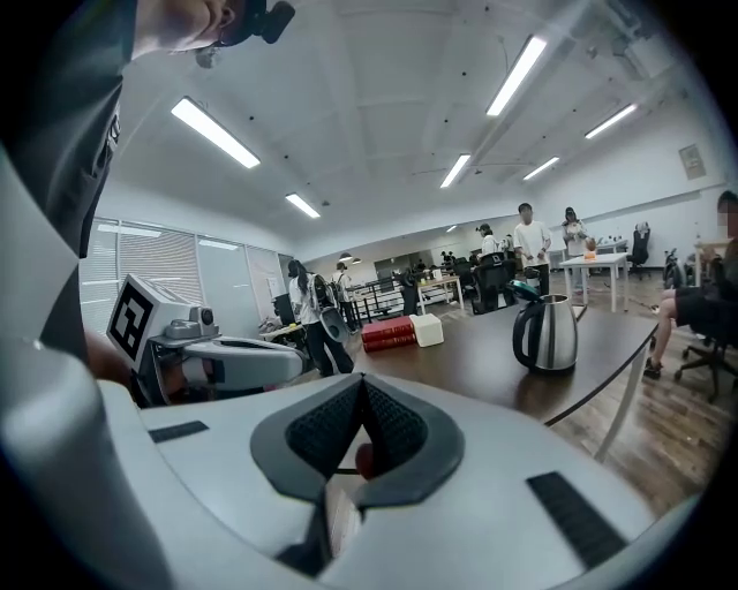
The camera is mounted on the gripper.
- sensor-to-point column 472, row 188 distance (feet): 13.7
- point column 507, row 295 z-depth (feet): 5.6
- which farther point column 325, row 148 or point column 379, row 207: point column 379, row 207
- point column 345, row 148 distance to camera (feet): 9.1
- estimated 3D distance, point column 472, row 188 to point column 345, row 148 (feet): 12.4
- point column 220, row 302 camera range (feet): 7.3
